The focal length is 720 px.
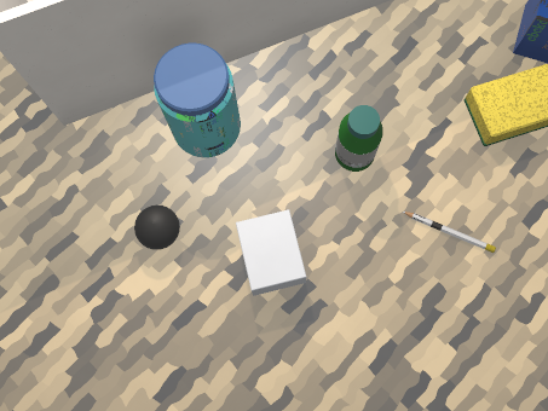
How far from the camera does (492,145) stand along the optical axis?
2.540 ft

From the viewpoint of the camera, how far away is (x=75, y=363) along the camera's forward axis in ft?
2.388

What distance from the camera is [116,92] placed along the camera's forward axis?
2.510 feet

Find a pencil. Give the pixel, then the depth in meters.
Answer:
[451, 231], 0.745 meters

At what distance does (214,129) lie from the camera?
699 millimetres

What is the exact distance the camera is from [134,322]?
736 millimetres

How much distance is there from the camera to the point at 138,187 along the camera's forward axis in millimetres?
770
